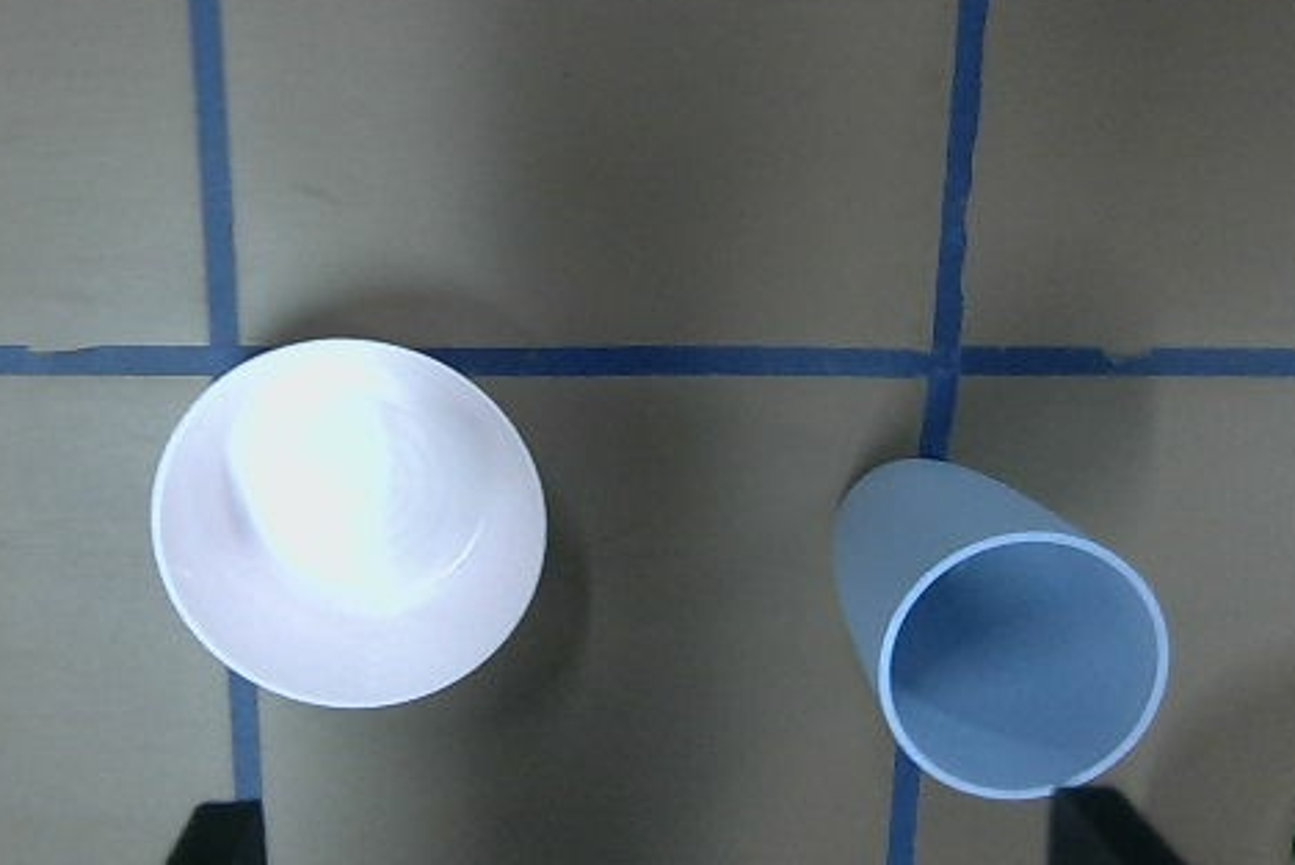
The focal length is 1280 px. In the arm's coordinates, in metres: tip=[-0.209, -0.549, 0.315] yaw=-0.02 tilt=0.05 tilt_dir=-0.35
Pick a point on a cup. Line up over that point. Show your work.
Cup: at (1011, 645)
Spot straight below the gripper: (542, 412)
Offset right in the picture ~ 0.153 m
Offset up in the picture ~ -0.070 m
Picture right, in the arm's axes = (cos(yaw), sin(yaw)) = (cos(-0.02), sin(-0.02)) = (1.000, -0.020)
Picture up, in the arm's axes = (-sin(yaw), cos(yaw)) = (0.020, 1.000)
Move = offset right * picture right + offset up * picture up = 0.153 * (1.000, -0.020) + (-0.070) * (0.020, 1.000) = (0.152, -0.073) m
Goal = tip + move = (-0.209, -0.549) + (0.152, -0.073) = (-0.057, -0.622) m
Length of the move = sqrt(0.152**2 + (-0.073)**2) = 0.169 m
Lined up before moving (within 0.02 m)? 0.169 >= 0.02, so no
